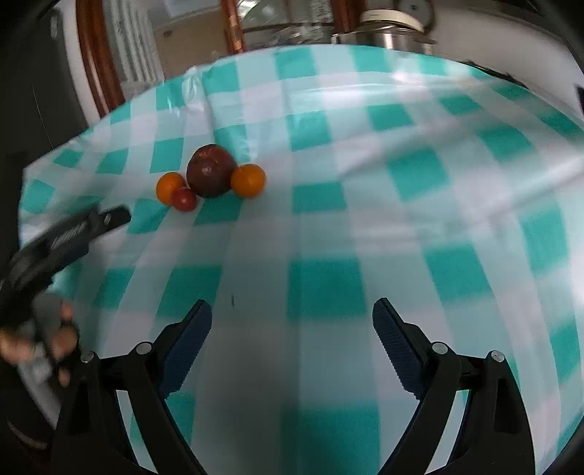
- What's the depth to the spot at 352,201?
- 0.221m
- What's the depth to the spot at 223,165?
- 0.242m
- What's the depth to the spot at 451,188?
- 0.168m
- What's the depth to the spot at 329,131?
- 0.268m
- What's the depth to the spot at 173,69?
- 2.511m
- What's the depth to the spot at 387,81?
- 0.241m
